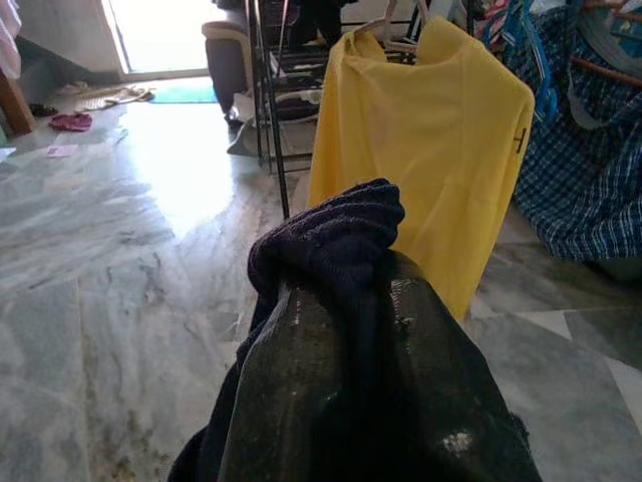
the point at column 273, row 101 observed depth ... 102 centimeters
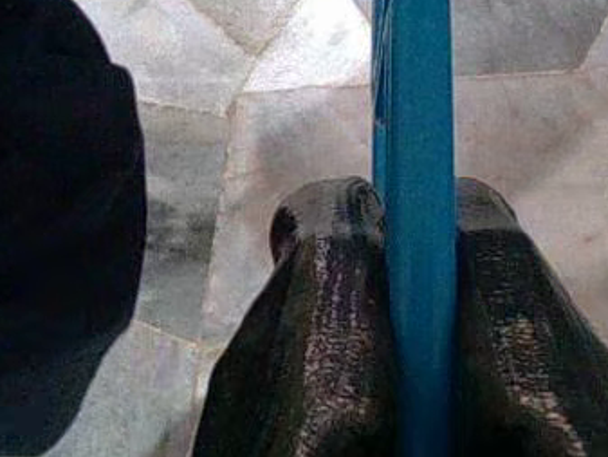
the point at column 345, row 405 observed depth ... 6 centimeters
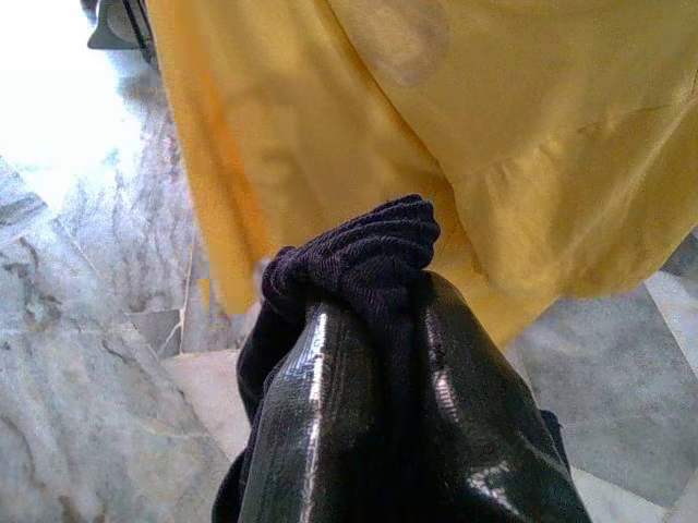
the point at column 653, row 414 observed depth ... 74 centimeters
